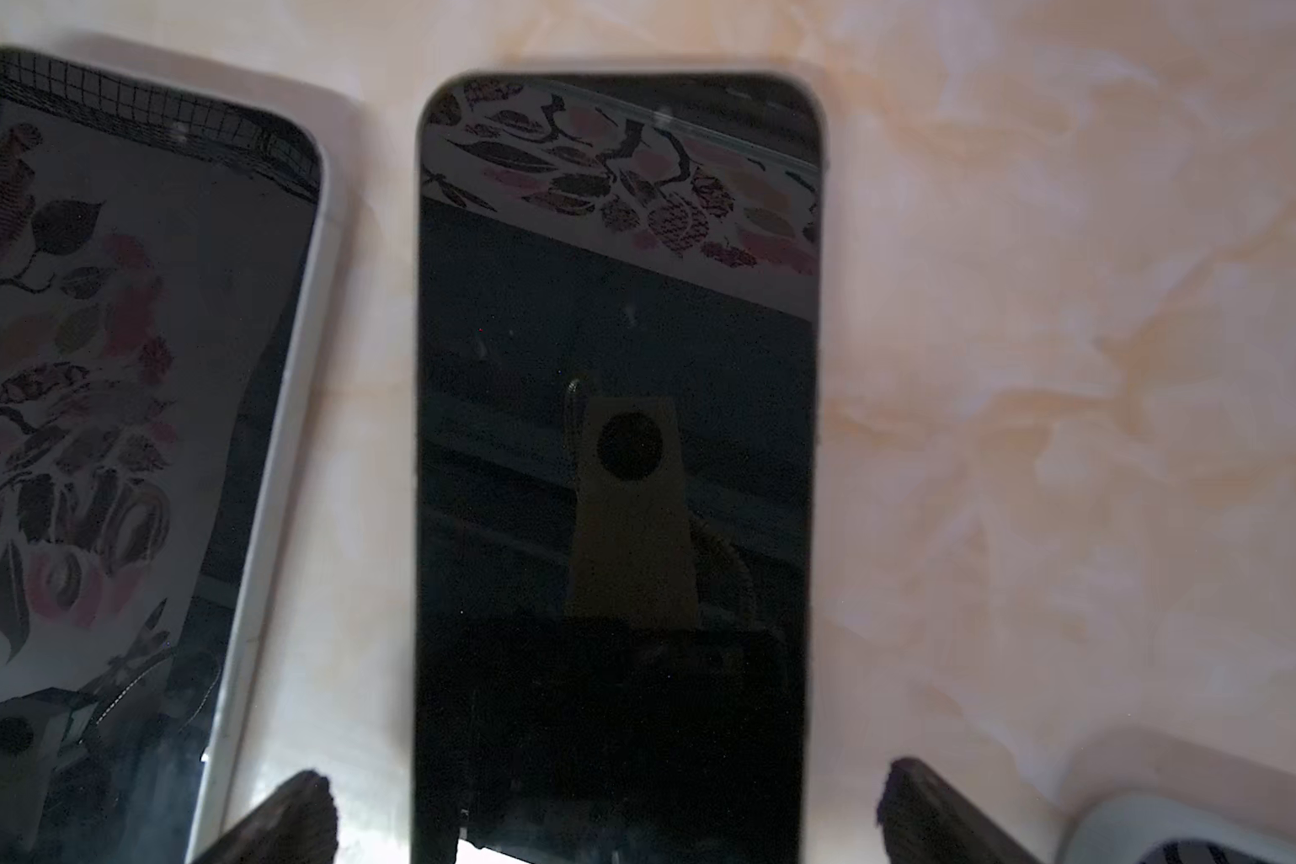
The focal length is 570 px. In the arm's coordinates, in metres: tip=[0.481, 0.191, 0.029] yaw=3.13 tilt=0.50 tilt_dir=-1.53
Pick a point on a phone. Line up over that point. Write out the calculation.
Phone: at (621, 200)
Where the gripper would land: (600, 774)
Gap right in the image ≈ 0.004 m
Gap up in the image ≈ 0.095 m
Image right, in the arm's axes = (cos(yaw), sin(yaw)) = (cos(3.13), sin(3.13)) = (-1.000, 0.012)
Image up, in the arm's axes = (-sin(yaw), cos(yaw)) = (-0.012, -1.000)
Move = gap right × image right + gap up × image up = 0.004 × (-1.000, 0.012) + 0.095 × (-0.012, -1.000) = (-0.005, -0.095) m
Goal = tip + move = (0.481, 0.191) + (-0.005, -0.095) = (0.476, 0.096) m
Distance to move = √((-0.005)² + (-0.095)²) = 0.095 m
Lined up before moving (within 0.02 m)? 0.095 ≥ 0.02, so no
